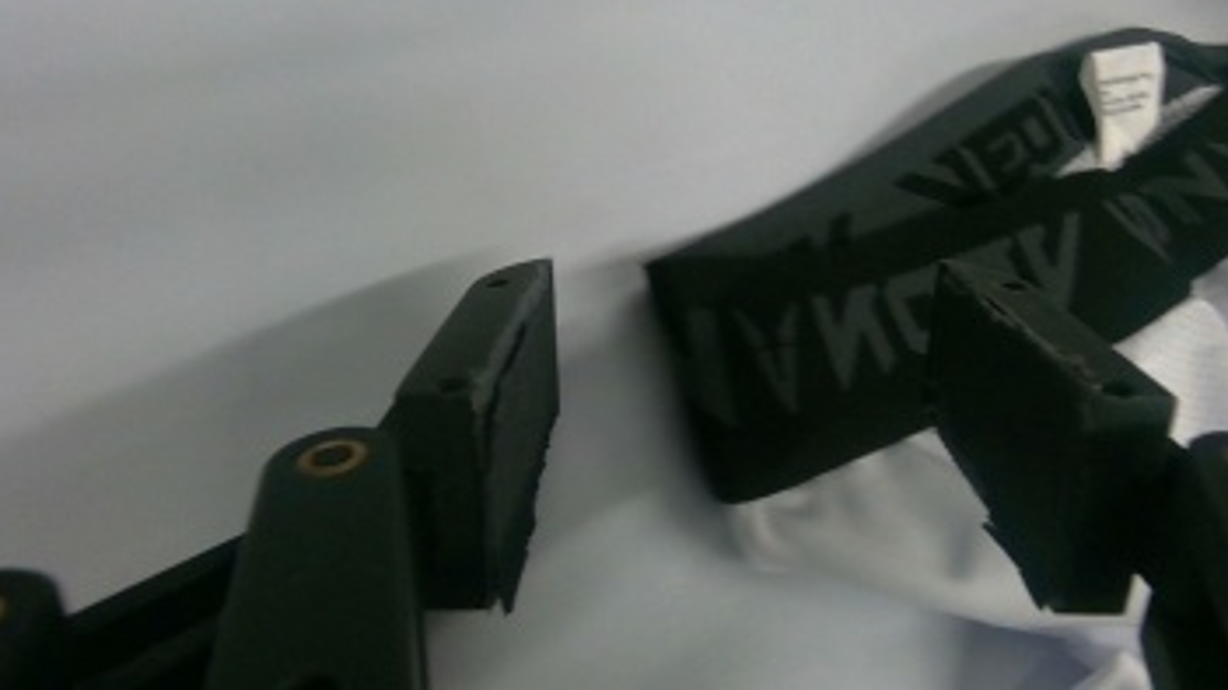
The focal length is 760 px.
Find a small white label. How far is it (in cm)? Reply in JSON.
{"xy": [1124, 99], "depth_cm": 19.4}
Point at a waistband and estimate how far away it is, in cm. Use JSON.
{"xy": [918, 253], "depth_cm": 13.9}
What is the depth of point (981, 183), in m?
0.163
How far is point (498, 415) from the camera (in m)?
0.071
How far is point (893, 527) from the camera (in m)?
0.117
